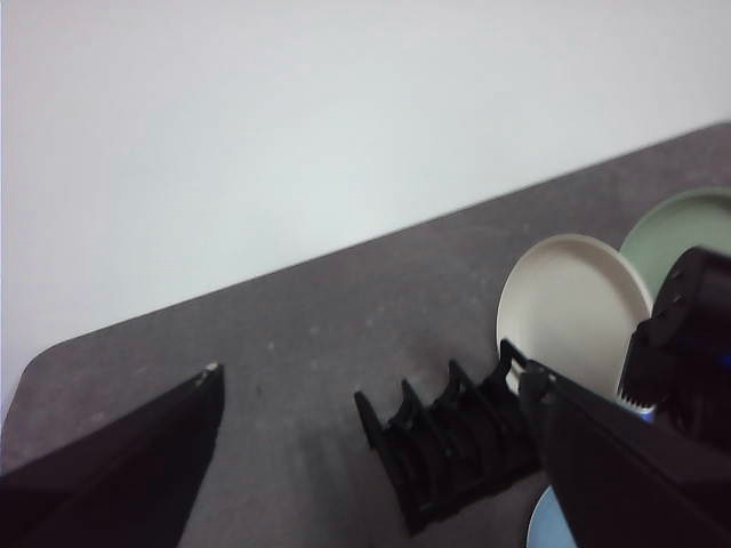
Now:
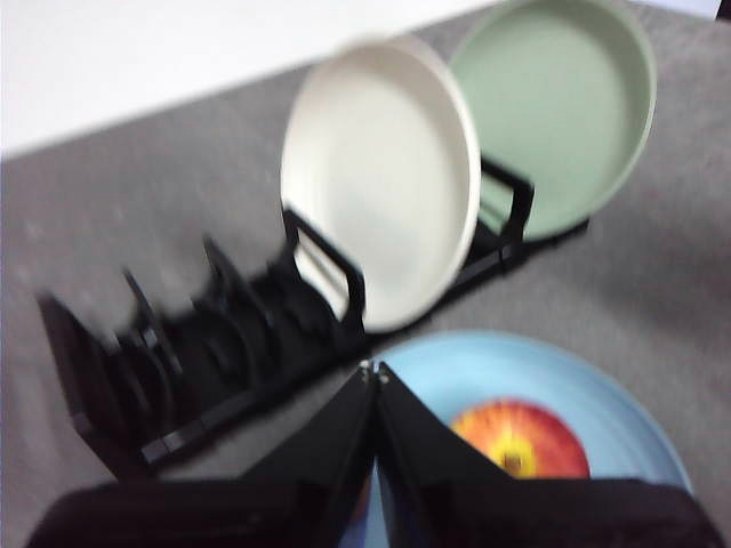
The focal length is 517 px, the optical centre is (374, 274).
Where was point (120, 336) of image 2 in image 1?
[393, 423]
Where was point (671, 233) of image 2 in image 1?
out of view
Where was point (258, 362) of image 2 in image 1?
[487, 456]
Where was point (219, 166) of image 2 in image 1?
[436, 287]
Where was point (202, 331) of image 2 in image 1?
[443, 425]
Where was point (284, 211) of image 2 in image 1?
[501, 343]
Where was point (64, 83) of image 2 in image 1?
[328, 221]
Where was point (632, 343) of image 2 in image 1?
out of view
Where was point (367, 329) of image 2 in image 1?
hidden
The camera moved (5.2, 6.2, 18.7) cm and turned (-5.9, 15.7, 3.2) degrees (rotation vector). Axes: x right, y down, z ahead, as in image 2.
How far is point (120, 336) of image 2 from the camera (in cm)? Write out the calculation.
In image 1: (393, 423)
Lens distortion: small
Without the rotation = (393, 423) rotated by (5.9, -15.7, -3.2) degrees = (257, 372)
Disparity in x = 257 - 120 = 137 px
Pixels from centre = 257 - 374 = -117 px
Depth = (focal length * move right - pixels from centre * move ahead) / disparity = (517 * 5.2 - (-117) * 18.7) / 137 = (2688.4 - (-2187.9)) / 137 = 4876.3 / 137 = 35.6 cm
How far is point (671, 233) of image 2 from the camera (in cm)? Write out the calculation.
In image 1: out of view, so can't triangulate
Estimated depth ~ 44.8 cm
